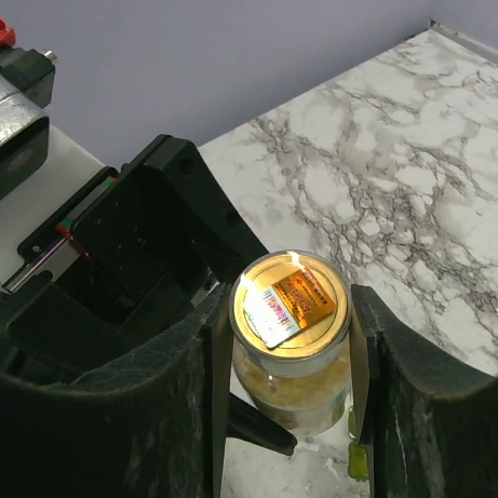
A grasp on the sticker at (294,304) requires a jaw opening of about one inch.
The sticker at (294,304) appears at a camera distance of five inches.
